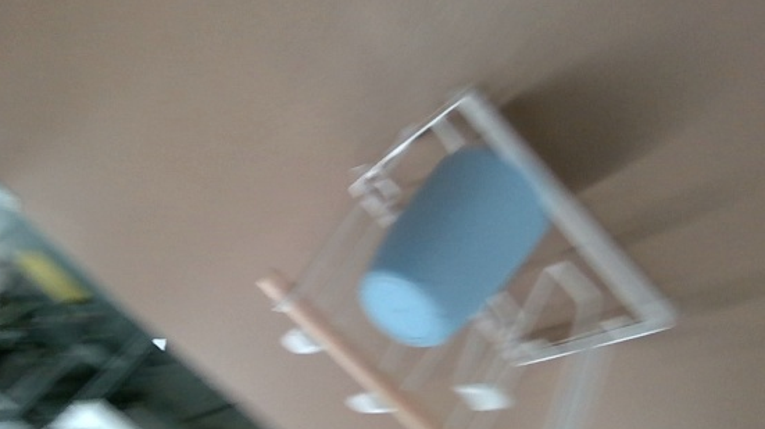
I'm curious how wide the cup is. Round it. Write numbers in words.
Six centimetres

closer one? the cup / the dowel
The cup

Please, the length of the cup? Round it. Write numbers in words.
Eleven centimetres

